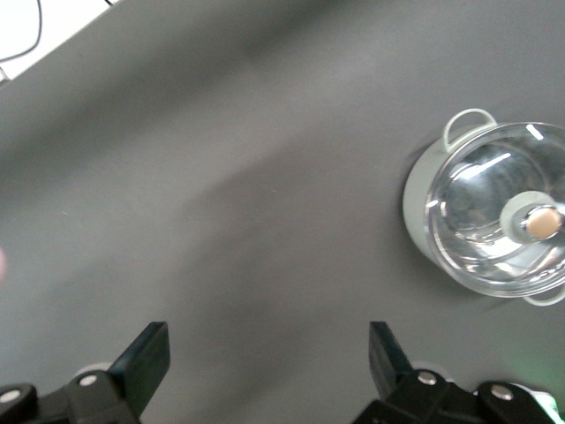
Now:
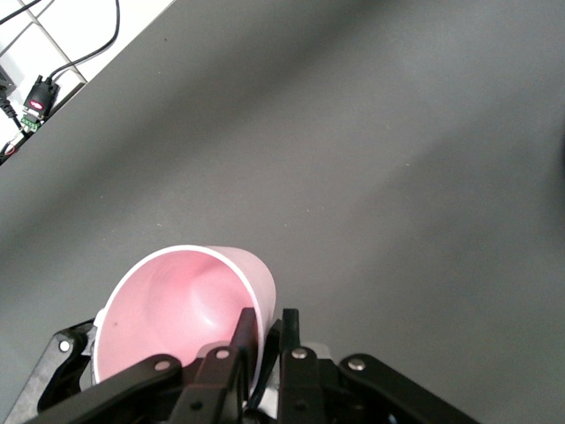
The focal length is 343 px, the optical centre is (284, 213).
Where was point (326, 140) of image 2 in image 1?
[208, 160]
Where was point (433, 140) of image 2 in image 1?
[296, 173]
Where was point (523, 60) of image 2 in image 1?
[372, 118]
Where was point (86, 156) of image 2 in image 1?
[4, 145]
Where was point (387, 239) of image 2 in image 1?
[252, 250]
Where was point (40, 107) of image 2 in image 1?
out of view
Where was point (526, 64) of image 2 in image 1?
[375, 122]
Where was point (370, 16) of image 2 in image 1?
[253, 62]
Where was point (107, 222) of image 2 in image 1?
[19, 204]
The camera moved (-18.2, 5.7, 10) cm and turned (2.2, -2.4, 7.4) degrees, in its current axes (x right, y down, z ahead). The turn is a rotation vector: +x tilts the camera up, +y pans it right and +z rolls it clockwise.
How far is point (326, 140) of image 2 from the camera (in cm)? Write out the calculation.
Match in image 1: (208, 160)
Lens distortion: small
With the camera's turn undone = (208, 160) rotated by (-2.2, 2.4, -7.4) degrees = (218, 183)
Parallax in x = 218 - 326 = -108 px
Pixels from centre = 218 - 284 = -66 px
Depth = (focal length × move right - pixels from centre × move ahead) / parallax = (343 × (-18.2) - (-66) × 10) / (-108) = (-6242.6 - (-660)) / (-108) = -5582.6 / (-108) = 51.7 cm
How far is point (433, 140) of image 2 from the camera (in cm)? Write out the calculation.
Match in image 1: (296, 173)
Lens distortion: small
With the camera's turn undone = (296, 173) rotated by (-2.2, 2.4, -7.4) degrees = (306, 184)
Parallax in x = 306 - 433 = -127 px
Pixels from centre = 306 - 284 = 22 px
Depth = (focal length × move right - pixels from centre × move ahead) / parallax = (343 × (-18.2) - 22 × 10) / (-127) = (-6242.6 - 220) / (-127) = -6462.6 / (-127) = 50.9 cm
